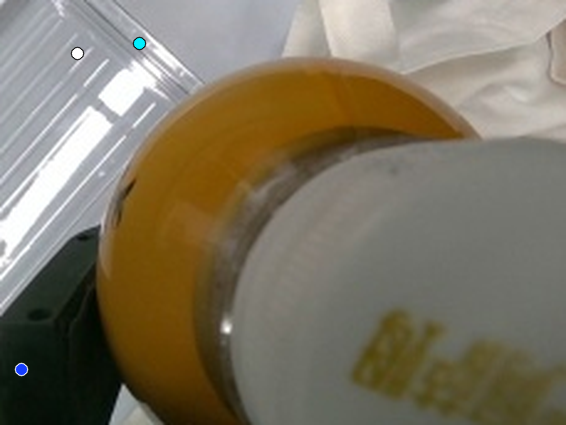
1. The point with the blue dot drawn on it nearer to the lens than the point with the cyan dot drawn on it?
Yes
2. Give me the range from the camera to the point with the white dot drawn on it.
0.276 metres
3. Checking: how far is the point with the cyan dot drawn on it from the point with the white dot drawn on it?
0.033 metres
